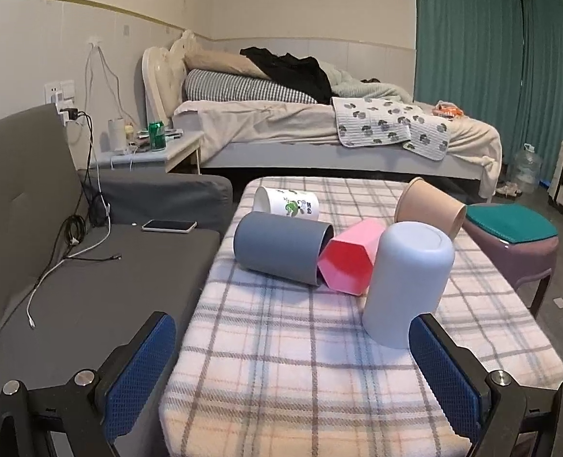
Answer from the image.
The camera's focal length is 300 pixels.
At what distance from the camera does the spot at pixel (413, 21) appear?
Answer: about 233.7 cm
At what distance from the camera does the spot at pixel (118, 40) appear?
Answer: about 106.9 cm
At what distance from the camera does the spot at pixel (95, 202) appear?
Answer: about 85.2 cm
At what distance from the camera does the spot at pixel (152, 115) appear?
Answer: about 145.2 cm
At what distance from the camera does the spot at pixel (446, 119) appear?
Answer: about 145.8 cm
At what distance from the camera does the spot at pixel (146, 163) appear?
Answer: about 103.8 cm
